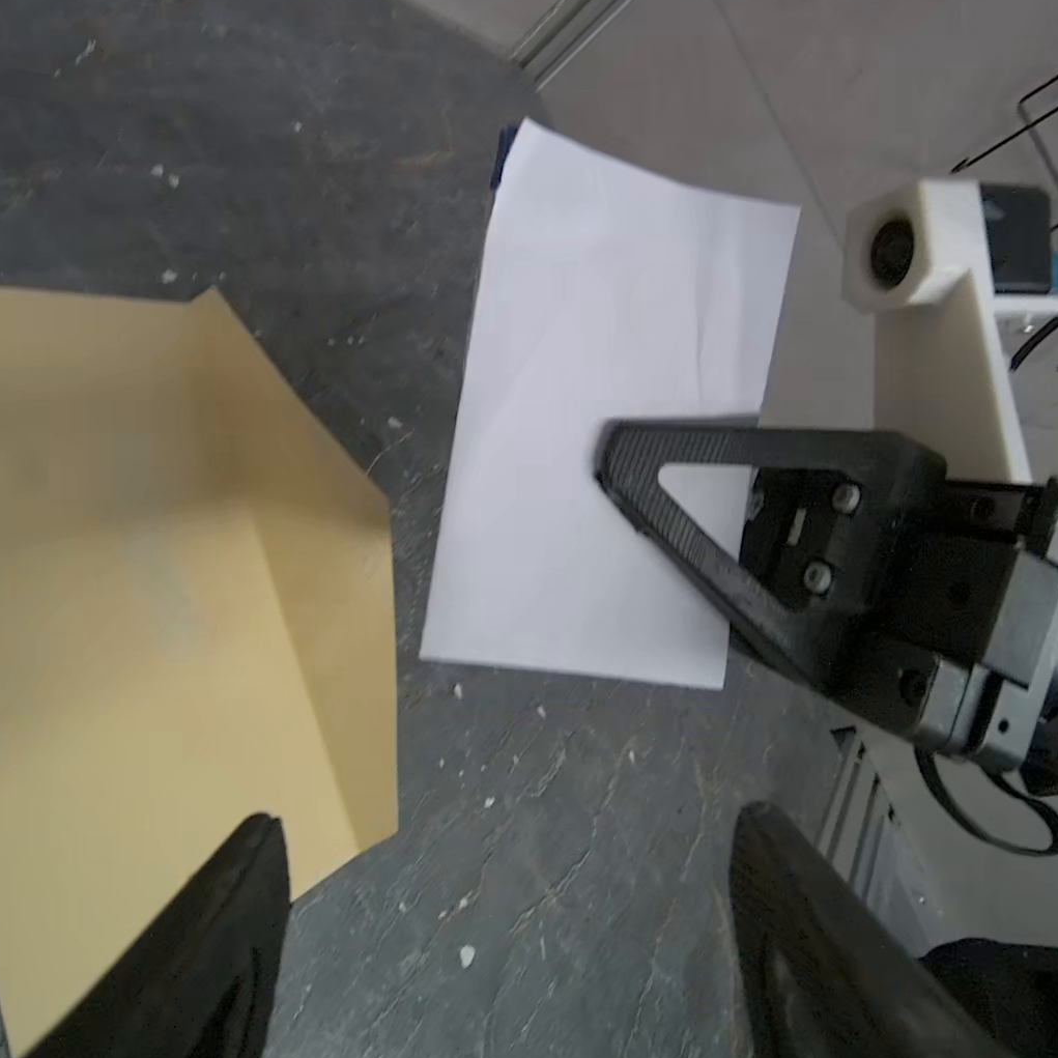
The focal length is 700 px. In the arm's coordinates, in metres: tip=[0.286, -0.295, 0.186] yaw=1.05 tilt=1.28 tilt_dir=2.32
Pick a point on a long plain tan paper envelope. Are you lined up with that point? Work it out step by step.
Long plain tan paper envelope: at (144, 532)
Spot straight below the gripper: (58, 970)
Error right in the image ≈ -0.019 m, ignoring height (the point only appears right of the landing spot because of the viewpoint)
Error up in the image ≈ 0.121 m
Image right, in the arm's axes = (cos(yaw), sin(yaw)) = (cos(1.05), sin(1.05)) = (0.498, 0.867)
Image up, in the arm's axes = (-sin(yaw), cos(yaw)) = (-0.867, 0.498)
Move = error right * image right + error up * image up = -0.019 * (0.498, 0.867) + 0.121 * (-0.867, 0.498) = (-0.114, 0.044) m
Goal = tip + move = (0.286, -0.295) + (-0.114, 0.044) = (0.172, -0.251) m
Distance to move = sqrt((-0.114)^2 + 0.044^2) = 0.122 m
Lined up (within 0.02 m)? 0.122 >= 0.02, so no
